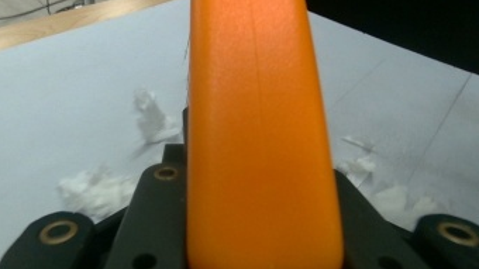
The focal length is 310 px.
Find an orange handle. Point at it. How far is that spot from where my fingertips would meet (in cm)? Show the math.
Where the fingertips would meet: at (219, 144), depth ≈ 10.8 cm
Orange handle: at (264, 235), depth ≈ 6.0 cm
Forward = object depth − fingertip depth = 6.0 − 10.8 = -4.8 cm
Right of the fingertips ≈ 0.7 cm
Down from the fingertips ≈ 2.0 cm
Straight-line distance = √(forward² + right² + down²) = √((-4.8)² + 0.7² + 2.0²) = 5.2 cm
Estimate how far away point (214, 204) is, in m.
0.063
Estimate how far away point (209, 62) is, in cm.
7.3
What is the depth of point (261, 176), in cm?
6.4
